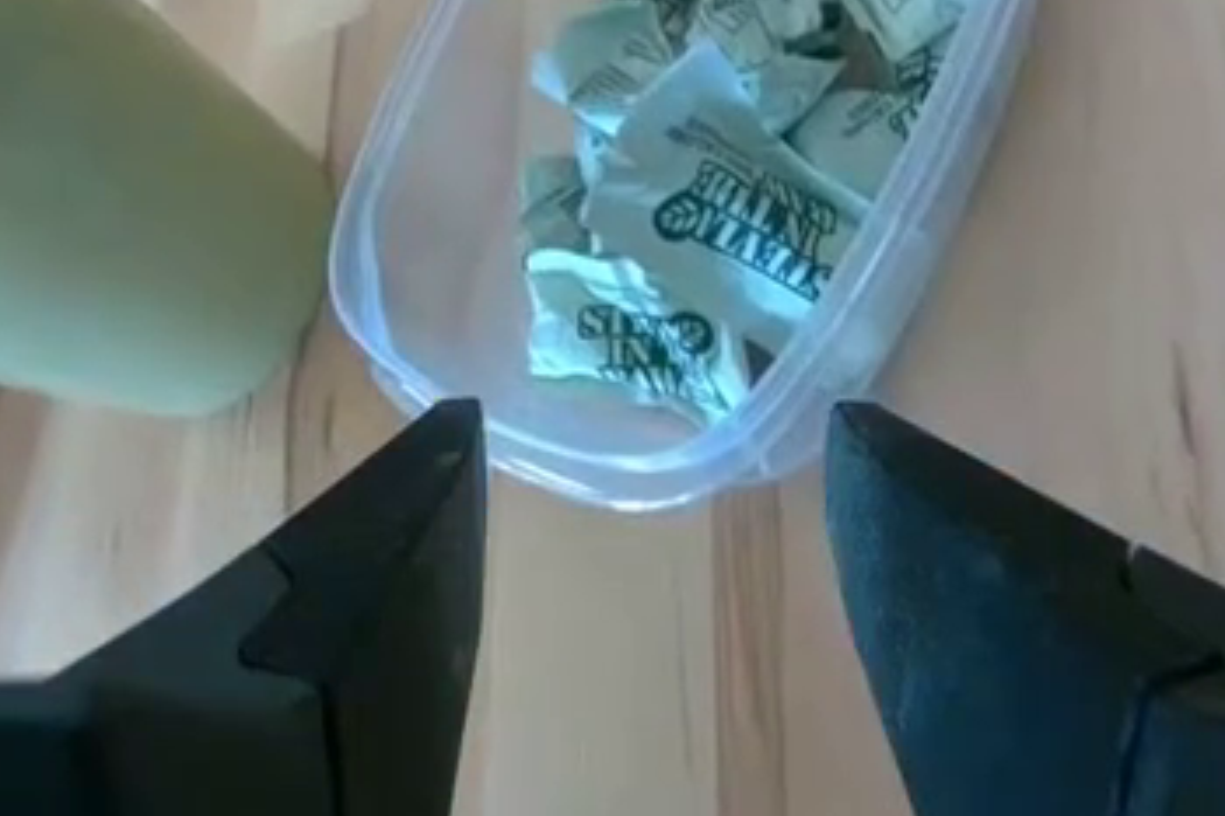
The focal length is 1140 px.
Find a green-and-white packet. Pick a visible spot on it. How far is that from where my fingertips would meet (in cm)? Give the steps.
Where the fingertips would meet: pixel (660, 450), depth ~ 11.0 cm
Green-and-white packet: pixel (712, 204), depth ~ 17.7 cm
Forward = object depth - fingertip depth = 17.7 - 11.0 = 6.7 cm
Right of the fingertips ~ 1.4 cm
Down from the fingertips ~ -2.6 cm
Total distance = sqrt(forward**2 + right**2 + down**2) = sqrt(6.7**2 + 1.4**2 + (-2.6)**2) = 7.3 cm
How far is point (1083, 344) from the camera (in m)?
0.177
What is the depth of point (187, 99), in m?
0.228
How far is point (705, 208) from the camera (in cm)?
17.7
